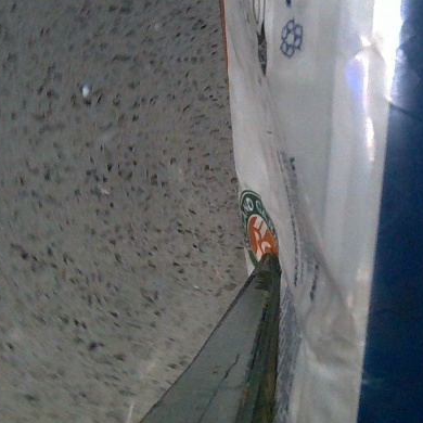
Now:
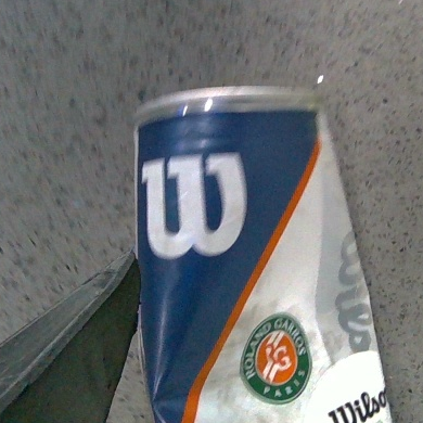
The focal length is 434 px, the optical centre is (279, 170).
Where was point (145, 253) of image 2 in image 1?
moved
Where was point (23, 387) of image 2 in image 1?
on the gripper
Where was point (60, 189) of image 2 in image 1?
out of view
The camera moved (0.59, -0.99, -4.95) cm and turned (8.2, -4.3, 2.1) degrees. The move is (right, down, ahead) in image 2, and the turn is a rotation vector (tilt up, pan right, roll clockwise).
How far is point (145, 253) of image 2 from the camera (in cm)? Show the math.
In image 1: it moved, so can't triangulate
Depth ≈ 12.8 cm
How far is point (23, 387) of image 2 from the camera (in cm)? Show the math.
In image 1: it moves with the camera, so can't triangulate
Depth ≈ 6.2 cm
